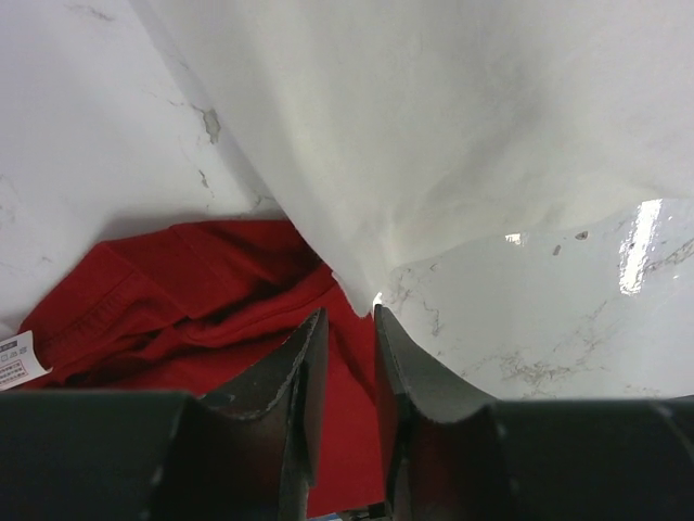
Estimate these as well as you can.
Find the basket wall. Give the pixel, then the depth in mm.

I don't see the basket wall anywhere in the frame.

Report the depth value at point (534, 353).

242 millimetres.

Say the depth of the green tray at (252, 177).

I don't see any green tray in this image.

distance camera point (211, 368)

194 millimetres.

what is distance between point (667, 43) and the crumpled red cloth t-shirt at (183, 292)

184 millimetres.

